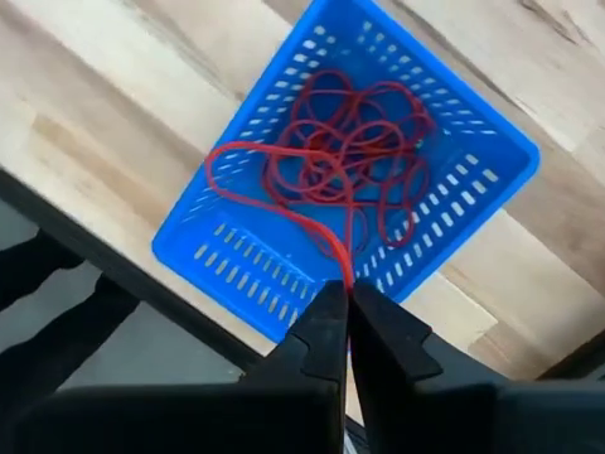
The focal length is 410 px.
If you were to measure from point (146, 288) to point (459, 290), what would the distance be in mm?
210

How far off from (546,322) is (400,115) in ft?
0.537

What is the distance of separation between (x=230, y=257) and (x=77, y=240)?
0.392ft

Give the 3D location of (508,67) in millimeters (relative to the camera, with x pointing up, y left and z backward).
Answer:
(83, -107, -208)

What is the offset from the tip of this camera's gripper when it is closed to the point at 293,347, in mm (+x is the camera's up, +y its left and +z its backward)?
(-1, 15, 40)

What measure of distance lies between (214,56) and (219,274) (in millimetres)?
119

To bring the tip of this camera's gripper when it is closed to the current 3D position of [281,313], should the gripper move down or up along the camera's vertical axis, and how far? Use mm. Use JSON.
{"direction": "down", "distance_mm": 29}

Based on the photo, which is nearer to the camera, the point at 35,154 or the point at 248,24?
the point at 248,24

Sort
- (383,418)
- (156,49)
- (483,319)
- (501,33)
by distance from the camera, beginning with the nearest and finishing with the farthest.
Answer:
(383,418) < (501,33) < (156,49) < (483,319)

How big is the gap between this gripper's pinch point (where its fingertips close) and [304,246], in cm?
15.1

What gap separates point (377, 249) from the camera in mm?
245

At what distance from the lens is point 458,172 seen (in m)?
0.217

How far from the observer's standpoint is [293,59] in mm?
173

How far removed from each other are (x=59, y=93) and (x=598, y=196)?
319mm

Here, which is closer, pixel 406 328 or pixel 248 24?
pixel 406 328

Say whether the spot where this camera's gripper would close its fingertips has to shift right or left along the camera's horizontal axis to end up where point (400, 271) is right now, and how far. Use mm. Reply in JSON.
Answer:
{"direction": "right", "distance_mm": 37}

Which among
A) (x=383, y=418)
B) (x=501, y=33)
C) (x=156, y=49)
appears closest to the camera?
(x=383, y=418)

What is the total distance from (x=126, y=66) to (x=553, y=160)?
9.67 inches

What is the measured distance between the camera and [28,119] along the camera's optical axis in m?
0.255

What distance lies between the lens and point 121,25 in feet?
0.745

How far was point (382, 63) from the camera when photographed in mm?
205

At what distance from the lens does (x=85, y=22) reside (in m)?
0.229

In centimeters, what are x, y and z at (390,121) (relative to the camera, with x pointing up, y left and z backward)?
(5.8, -4.9, -22.5)

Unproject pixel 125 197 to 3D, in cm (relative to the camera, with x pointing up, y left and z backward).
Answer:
(1.9, 11.4, -26.5)

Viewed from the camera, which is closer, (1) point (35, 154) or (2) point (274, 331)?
(2) point (274, 331)

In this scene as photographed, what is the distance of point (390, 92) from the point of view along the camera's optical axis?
218mm

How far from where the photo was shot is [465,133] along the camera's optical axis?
0.664 ft
